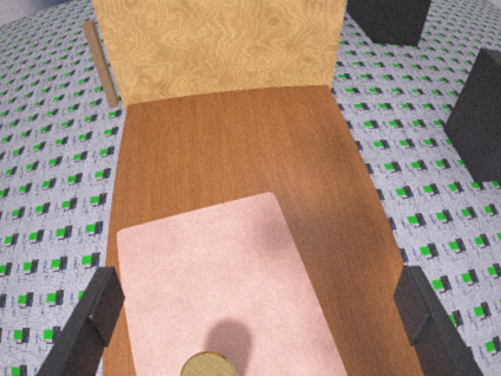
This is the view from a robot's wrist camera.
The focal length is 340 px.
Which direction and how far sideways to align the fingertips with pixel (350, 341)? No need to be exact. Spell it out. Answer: Right fourteen centimetres.
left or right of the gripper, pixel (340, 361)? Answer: Right.
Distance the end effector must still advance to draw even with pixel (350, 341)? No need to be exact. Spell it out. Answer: Twenty-two centimetres.
